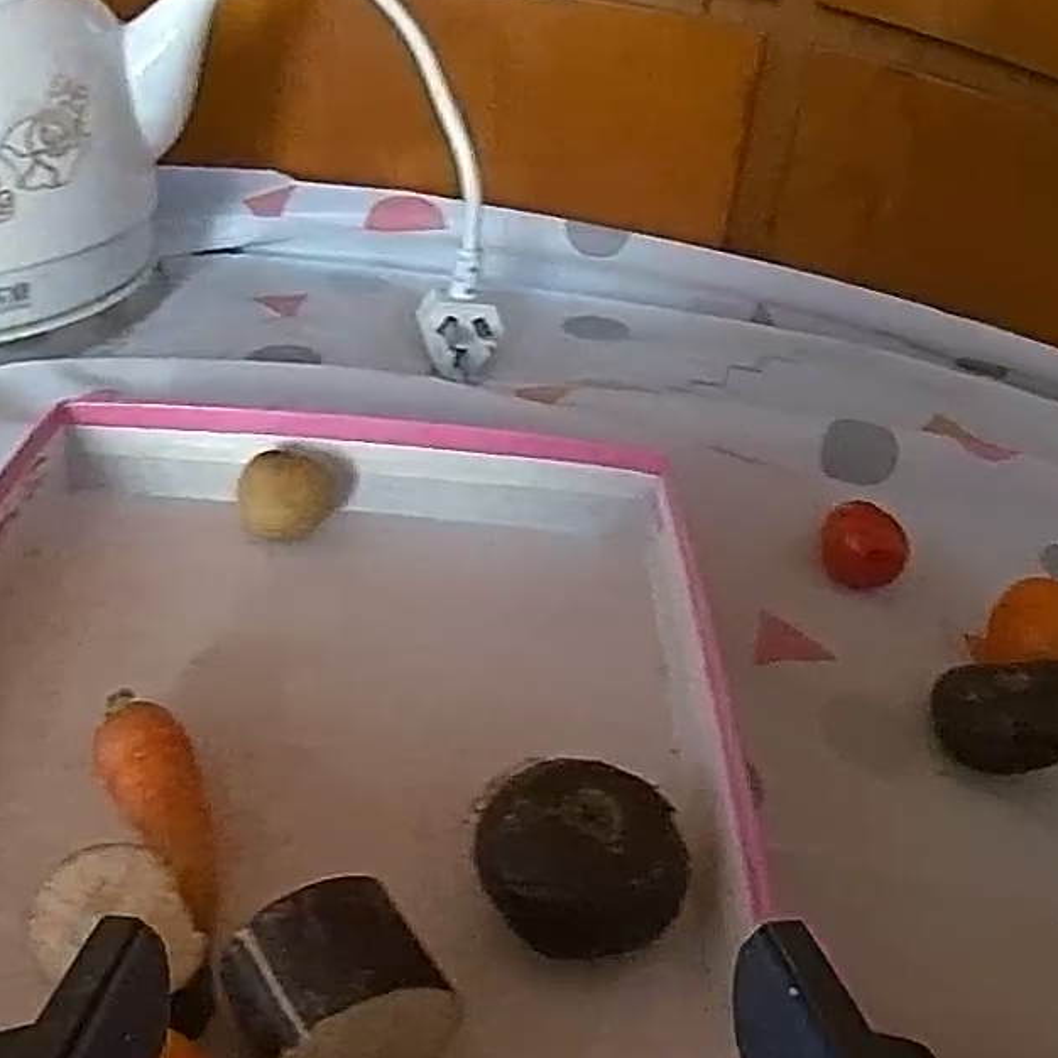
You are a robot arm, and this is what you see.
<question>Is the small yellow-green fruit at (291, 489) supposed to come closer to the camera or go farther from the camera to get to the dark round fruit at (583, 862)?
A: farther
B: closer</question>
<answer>B</answer>
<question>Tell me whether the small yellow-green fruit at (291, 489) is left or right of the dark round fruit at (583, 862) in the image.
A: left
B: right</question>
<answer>A</answer>
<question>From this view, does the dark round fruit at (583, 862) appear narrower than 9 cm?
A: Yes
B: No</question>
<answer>A</answer>
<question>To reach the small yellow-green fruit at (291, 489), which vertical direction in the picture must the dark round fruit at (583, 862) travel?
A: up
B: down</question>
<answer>A</answer>
